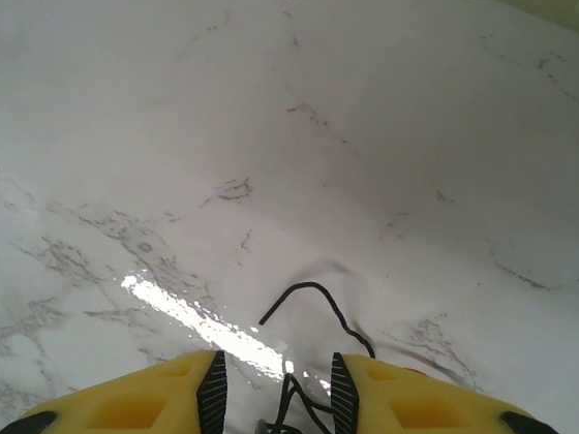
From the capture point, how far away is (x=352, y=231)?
147 mm

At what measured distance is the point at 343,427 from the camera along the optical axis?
0.274 ft

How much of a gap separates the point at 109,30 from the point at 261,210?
0.090 meters

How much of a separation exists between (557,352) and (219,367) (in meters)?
0.119

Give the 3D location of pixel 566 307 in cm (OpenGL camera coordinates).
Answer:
(9.2, -3.0, -13.8)

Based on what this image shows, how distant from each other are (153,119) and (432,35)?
4.05 inches

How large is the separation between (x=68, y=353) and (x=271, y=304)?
0.310 ft

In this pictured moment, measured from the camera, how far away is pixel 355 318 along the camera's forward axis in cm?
15.1

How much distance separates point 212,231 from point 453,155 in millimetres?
90

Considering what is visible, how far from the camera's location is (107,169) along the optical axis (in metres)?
0.159

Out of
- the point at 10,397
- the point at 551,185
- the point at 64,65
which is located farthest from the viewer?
the point at 10,397

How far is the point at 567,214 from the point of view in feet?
0.441

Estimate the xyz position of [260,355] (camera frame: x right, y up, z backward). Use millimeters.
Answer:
(-12, -54, -159)

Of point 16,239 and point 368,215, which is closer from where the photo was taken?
point 368,215

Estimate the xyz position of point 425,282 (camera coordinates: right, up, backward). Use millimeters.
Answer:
(48, -23, -145)

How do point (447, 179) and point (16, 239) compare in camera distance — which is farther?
point (16, 239)

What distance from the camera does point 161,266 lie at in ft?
0.527

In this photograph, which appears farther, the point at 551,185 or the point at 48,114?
the point at 48,114

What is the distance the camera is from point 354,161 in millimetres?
143

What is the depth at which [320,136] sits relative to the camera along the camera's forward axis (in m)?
0.144

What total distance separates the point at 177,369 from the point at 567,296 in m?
0.129

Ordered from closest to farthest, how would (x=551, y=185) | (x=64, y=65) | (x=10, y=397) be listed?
1. (x=551, y=185)
2. (x=64, y=65)
3. (x=10, y=397)

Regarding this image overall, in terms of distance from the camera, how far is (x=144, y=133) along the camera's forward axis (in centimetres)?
15.5
